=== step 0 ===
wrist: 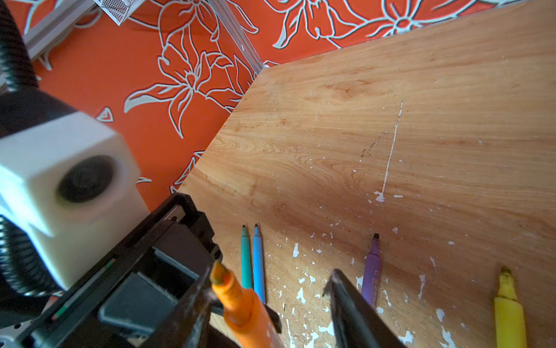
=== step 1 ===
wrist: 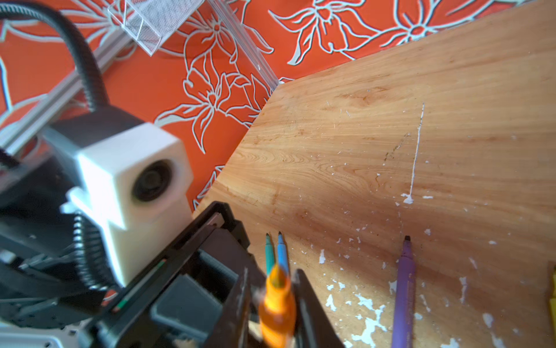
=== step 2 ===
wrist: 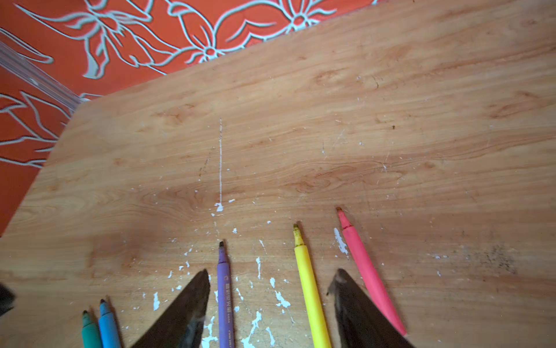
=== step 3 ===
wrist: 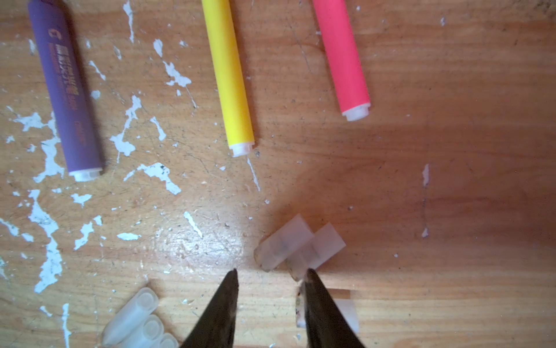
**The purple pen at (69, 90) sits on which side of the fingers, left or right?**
left

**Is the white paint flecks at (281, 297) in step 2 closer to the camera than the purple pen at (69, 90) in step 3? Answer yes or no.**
No.

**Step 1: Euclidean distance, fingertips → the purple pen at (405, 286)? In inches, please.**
7.5

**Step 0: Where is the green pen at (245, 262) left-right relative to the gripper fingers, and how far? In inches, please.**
1.6 left

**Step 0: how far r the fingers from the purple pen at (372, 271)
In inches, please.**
7.0

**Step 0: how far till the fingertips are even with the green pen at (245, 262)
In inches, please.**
6.3

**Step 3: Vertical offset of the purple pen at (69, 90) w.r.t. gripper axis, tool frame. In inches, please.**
2.9 up

